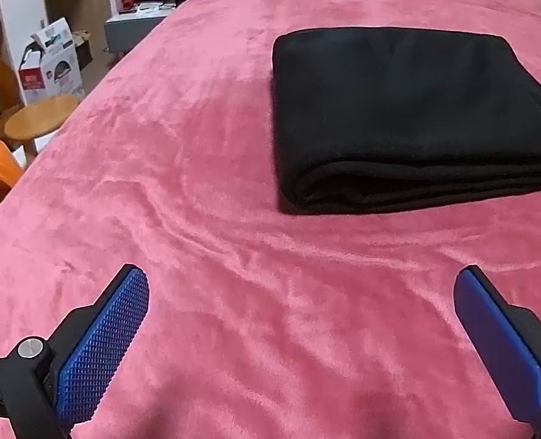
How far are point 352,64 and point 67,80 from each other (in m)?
1.390

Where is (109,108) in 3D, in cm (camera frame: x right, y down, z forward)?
(-19.8, -12.7, 41.3)

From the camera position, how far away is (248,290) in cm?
24.0

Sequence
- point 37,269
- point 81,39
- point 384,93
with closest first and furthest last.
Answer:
point 37,269 → point 384,93 → point 81,39

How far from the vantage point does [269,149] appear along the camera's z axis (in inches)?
13.20

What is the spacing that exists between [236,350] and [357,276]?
91 millimetres

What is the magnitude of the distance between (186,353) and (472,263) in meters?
0.200

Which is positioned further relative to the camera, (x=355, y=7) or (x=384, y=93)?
(x=355, y=7)

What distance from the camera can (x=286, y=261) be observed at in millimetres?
253

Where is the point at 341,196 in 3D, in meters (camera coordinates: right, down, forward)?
(0.051, -0.016, 0.267)

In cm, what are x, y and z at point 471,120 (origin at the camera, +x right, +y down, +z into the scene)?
(16.2, -7.7, 26.5)

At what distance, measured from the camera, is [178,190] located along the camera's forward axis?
0.304 m

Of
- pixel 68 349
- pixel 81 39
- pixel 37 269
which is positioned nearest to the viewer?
pixel 68 349

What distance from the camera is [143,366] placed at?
0.661 feet

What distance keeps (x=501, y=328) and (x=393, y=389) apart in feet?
0.425

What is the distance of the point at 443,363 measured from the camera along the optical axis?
0.195 m

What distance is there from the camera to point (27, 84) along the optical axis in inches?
45.33

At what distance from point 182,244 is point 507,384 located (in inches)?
9.00

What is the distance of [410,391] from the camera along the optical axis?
0.609 ft

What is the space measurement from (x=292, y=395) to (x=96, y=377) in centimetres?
13.3

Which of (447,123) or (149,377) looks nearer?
(149,377)

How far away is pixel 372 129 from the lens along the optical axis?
254 mm

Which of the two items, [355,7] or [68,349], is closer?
[68,349]
